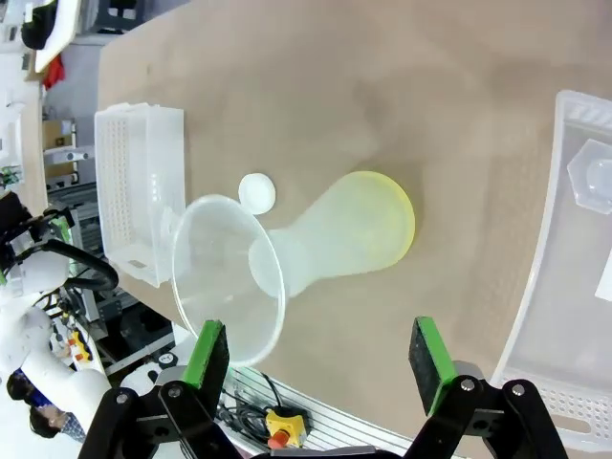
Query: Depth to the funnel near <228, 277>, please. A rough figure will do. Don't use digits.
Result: twenty-three centimetres
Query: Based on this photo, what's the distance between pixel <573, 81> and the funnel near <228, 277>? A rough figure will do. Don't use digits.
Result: thirty-four centimetres
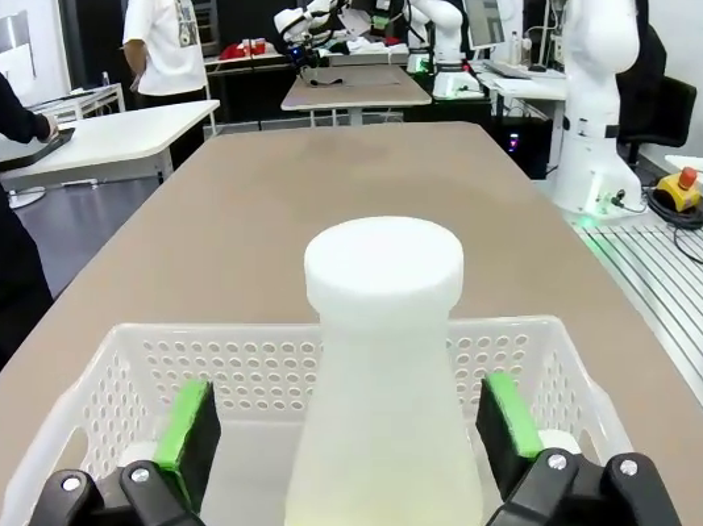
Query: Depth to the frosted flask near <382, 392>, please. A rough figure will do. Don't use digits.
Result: fifteen centimetres
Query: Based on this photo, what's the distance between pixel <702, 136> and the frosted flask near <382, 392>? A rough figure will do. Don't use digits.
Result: three hundred forty-four centimetres
